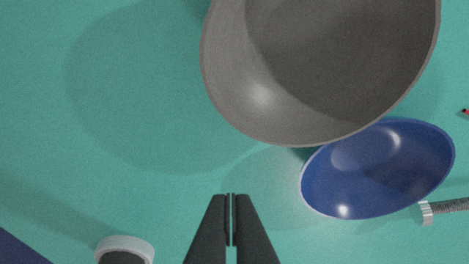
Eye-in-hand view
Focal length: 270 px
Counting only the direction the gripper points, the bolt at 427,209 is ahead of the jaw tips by 13 cm.
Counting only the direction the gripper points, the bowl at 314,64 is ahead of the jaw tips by 14 cm.
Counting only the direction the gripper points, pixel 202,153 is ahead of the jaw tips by 15 cm.
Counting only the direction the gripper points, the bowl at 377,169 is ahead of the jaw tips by 15 cm.
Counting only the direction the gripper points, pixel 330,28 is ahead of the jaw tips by 14 cm.
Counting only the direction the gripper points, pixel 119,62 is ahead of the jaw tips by 15 cm.
